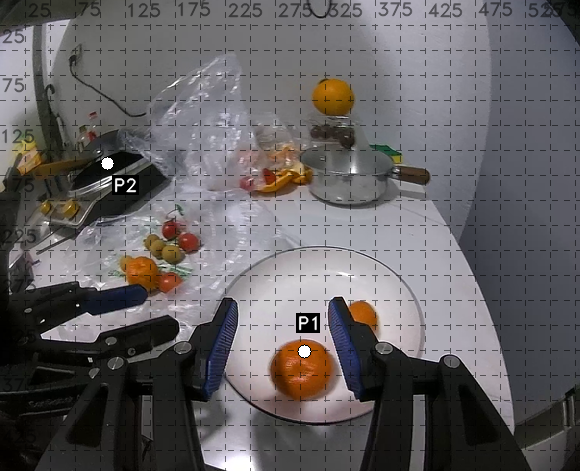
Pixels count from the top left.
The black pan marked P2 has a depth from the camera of 17.4 inches.
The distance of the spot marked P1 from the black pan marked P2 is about 24.0 inches.
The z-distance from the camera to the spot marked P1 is 5.7 inches.
